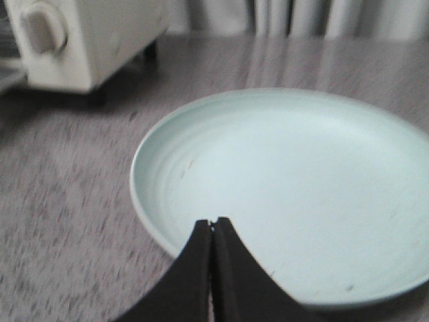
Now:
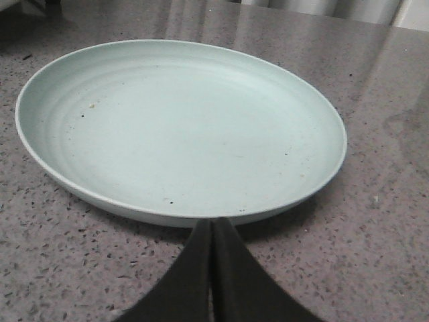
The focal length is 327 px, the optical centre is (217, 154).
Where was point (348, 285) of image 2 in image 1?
out of view
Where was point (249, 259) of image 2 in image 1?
on the gripper
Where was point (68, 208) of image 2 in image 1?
hidden
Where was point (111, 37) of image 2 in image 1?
[202, 88]
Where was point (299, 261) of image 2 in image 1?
out of view
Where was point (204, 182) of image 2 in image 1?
[304, 249]
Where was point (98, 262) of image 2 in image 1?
out of view
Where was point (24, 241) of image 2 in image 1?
hidden
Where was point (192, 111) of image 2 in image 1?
[284, 165]
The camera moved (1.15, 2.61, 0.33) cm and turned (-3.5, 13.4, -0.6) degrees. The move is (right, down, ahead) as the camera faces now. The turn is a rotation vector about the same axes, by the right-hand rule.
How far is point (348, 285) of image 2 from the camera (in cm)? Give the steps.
Match in image 1: out of view, so can't triangulate
Estimated depth ≈ 15.5 cm
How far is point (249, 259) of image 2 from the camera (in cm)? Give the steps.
Match in image 1: it moves with the camera, so can't triangulate
Estimated depth ≈ 8.5 cm
